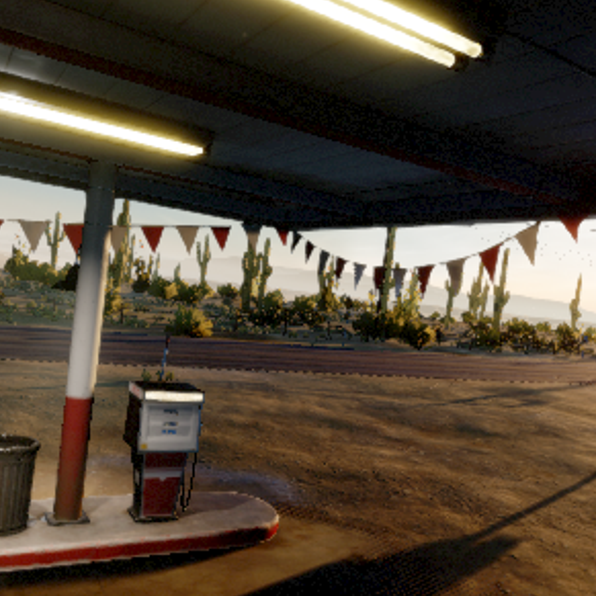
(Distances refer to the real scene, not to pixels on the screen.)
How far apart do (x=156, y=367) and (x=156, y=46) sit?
15219mm

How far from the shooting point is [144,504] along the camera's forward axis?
7.57m

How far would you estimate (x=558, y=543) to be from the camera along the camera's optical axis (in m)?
8.39

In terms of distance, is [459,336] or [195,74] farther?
[459,336]

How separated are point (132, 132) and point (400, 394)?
46.5ft

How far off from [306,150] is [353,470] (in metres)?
6.56

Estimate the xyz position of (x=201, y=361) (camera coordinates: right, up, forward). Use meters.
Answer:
(-2.75, -2.01, 20.34)

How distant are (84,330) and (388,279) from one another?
51263 millimetres

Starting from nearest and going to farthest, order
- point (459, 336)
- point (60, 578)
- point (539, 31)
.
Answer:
point (539, 31) < point (60, 578) < point (459, 336)

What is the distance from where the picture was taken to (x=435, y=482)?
35.3ft

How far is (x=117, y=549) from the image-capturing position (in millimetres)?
6990

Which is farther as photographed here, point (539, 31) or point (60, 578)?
point (60, 578)

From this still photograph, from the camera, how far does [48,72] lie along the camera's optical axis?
5.05 m

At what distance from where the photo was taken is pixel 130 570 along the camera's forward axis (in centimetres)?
675

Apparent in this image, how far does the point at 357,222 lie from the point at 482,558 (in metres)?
4.63

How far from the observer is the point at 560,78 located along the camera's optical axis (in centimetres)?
339

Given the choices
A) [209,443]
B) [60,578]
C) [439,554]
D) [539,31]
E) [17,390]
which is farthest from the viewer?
[17,390]

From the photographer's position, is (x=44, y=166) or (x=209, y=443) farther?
(x=209, y=443)

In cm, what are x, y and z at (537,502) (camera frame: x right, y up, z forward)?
(399, -341, 1018)

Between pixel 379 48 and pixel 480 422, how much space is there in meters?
13.7

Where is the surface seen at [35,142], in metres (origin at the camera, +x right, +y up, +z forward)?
(-2.51, 1.49, 7.05)

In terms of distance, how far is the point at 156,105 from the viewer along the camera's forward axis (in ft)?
17.9

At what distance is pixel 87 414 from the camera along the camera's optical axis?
7.41 m
